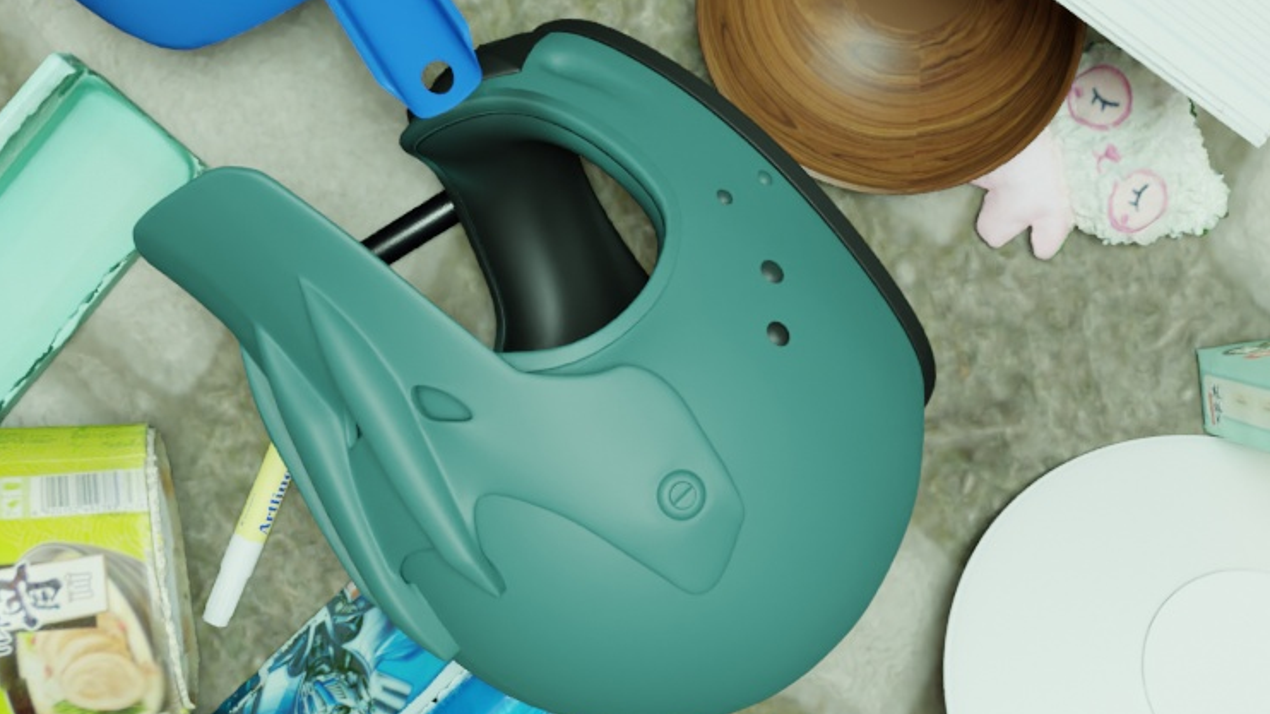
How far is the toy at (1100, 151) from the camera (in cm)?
64.8
